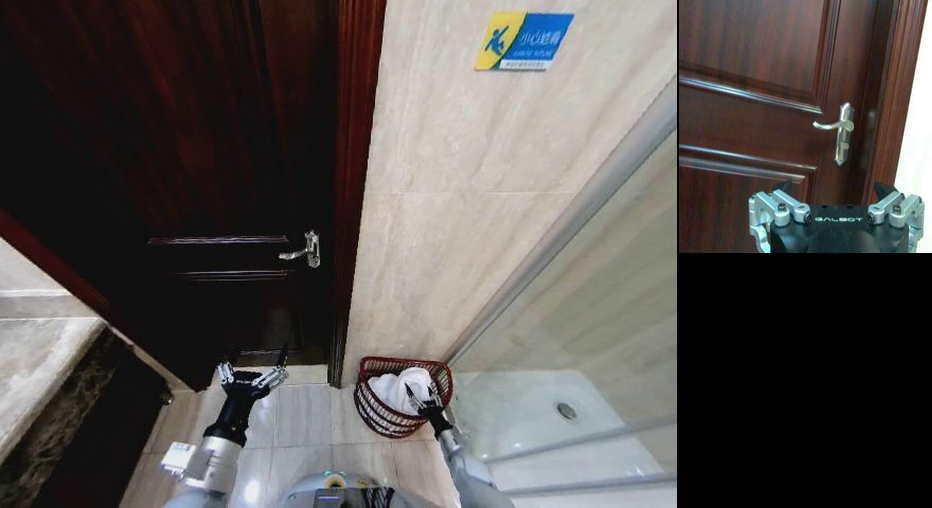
**Question:** Which is the closer of the two, pixel <905, 57> or the silver lever handle at <839, 129>?
**Answer:** Pixel <905, 57> is in front.

**Question:** Which is the closer of the two, pixel <902, 33> or pixel <850, 174>?
**Answer:** Pixel <902, 33> is in front.

**Question:** Depth reading at pixel <692, 176>? (Unit: centimeters)
**Answer:** Its depth is about 51.9 cm.

**Question:** What depth does the camera see pixel <718, 217> at? (Unit: centimeters)
**Answer:** Looks like 53.6 cm.

**Question:** For this image, determine the depth of pixel <726, 13>. (Unit: centimeters)
**Answer:** Estimated at 47.3 cm.

**Question:** Pixel <925, 189> closer than 22 cm to the lens?
**Answer:** No.

